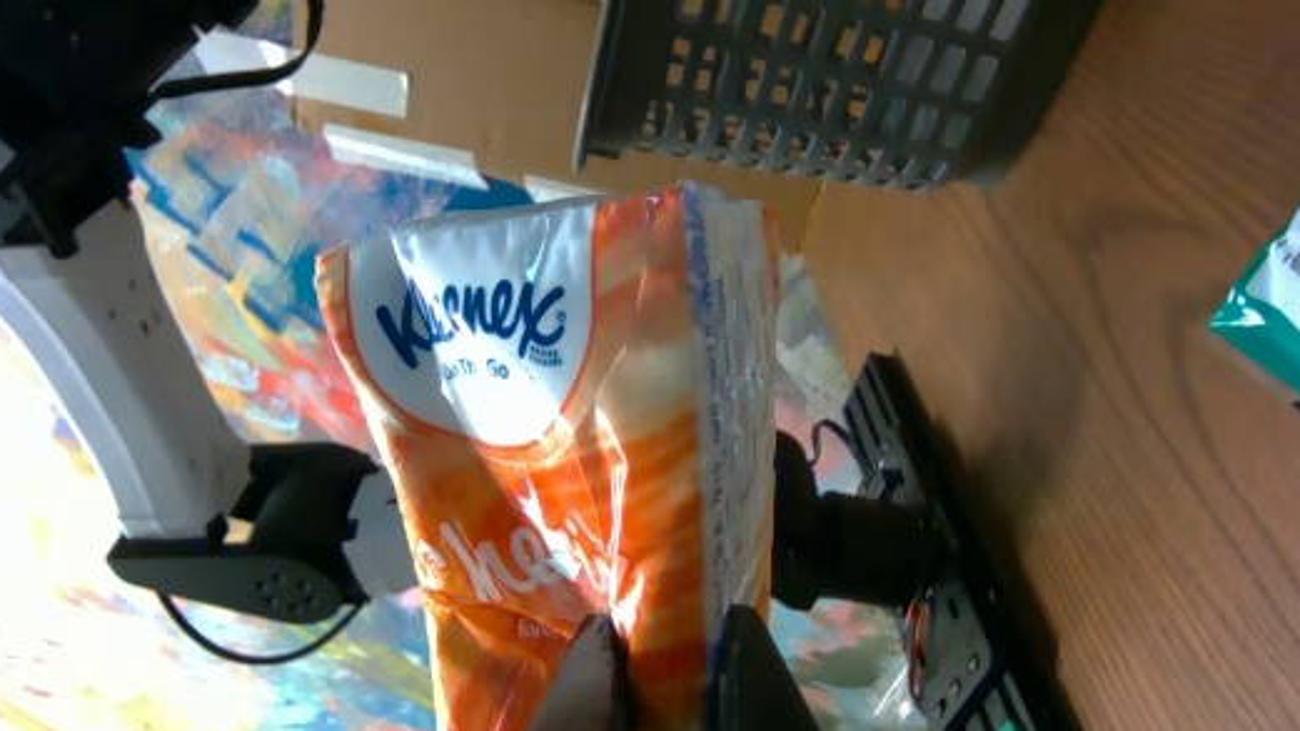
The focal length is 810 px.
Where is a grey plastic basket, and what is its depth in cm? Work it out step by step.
Position in the image: (847, 61)
Edge pixels: (595, 63), (1066, 63)
Size in pixels = 1066 - 595 = 471 px
Actual size ~ 28.3 cm
Distance from the camera = focal length * actual size / size in pixels = 810 * 28.3 / 471 = 48.7 cm
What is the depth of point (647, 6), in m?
0.431
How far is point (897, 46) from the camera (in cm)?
46.6
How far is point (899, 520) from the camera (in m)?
0.484
